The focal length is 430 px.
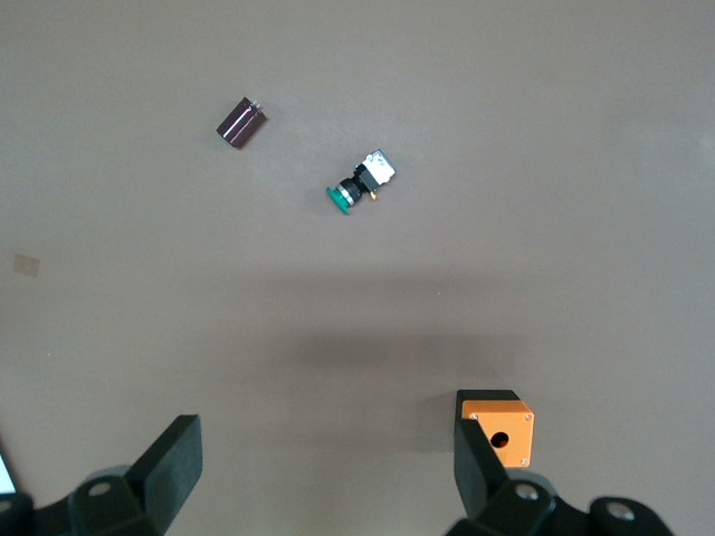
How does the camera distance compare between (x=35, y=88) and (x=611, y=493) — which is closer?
(x=35, y=88)

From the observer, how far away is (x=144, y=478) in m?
0.11

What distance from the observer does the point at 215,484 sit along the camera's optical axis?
1.911 ft

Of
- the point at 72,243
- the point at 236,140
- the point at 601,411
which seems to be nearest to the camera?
the point at 236,140

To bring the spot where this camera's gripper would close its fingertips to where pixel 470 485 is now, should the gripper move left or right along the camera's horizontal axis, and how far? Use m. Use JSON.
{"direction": "right", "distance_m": 0.044}

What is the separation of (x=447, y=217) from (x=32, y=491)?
0.66m

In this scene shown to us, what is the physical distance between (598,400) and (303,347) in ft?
1.31

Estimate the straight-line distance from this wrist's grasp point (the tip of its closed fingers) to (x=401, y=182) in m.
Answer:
0.40

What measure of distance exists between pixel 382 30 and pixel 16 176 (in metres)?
0.47

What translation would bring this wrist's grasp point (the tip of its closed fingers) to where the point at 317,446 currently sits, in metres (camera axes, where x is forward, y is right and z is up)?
(0.413, -0.046, -0.176)

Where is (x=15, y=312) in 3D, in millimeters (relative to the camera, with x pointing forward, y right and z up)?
(538, -434, -53)

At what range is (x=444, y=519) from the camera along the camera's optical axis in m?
0.60

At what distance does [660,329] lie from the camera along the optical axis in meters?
0.56

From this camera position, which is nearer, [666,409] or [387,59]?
[387,59]

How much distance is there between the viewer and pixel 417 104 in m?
0.51

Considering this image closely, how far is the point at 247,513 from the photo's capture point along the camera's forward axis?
59.1cm

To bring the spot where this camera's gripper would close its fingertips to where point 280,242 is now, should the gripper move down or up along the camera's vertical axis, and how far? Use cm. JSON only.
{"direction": "up", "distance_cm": 9.3}

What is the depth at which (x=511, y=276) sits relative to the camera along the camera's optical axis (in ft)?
1.79

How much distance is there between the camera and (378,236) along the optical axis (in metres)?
0.53

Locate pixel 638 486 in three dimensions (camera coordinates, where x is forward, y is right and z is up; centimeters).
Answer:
(59.6, 38.7, -30.2)

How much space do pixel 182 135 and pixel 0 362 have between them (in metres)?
0.38

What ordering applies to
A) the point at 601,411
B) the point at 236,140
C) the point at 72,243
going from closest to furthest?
the point at 236,140
the point at 72,243
the point at 601,411

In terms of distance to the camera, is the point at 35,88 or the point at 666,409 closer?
the point at 35,88

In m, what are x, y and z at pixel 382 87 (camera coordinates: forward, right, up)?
(0.503, 0.026, 0.213)

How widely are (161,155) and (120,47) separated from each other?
127mm

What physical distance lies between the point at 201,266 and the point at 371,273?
21.0 cm

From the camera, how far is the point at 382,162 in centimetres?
49.5
